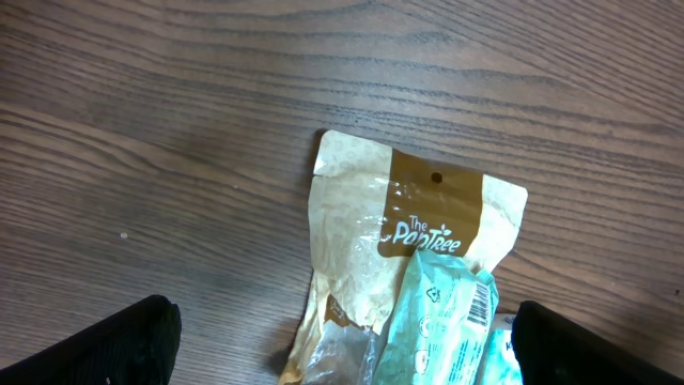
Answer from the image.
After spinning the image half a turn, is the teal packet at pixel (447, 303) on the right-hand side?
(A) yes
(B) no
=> B
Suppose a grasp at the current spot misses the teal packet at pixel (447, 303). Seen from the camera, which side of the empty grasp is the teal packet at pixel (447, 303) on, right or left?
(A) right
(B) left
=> A
